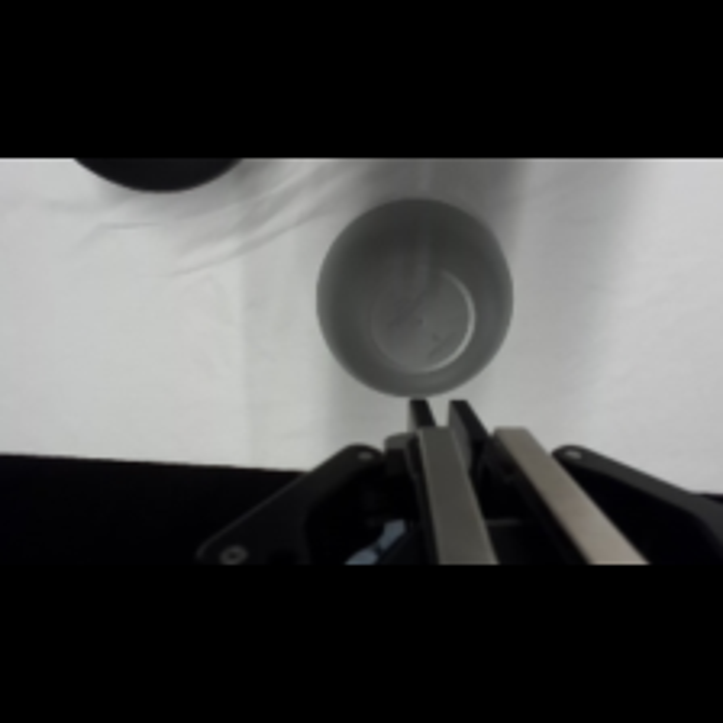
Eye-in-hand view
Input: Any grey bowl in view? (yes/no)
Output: yes
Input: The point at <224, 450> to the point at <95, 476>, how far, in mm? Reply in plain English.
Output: As the crow flies, the point at <224, 450> to the point at <95, 476> is 151 millimeters.
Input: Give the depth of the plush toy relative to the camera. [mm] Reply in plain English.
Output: No plush toy in view, so I can't say.
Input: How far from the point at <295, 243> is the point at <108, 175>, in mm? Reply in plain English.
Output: The point at <295, 243> lies at a distance from the point at <108, 175> of about 139 millimeters.
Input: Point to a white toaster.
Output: I can't find the white toaster in this picture.
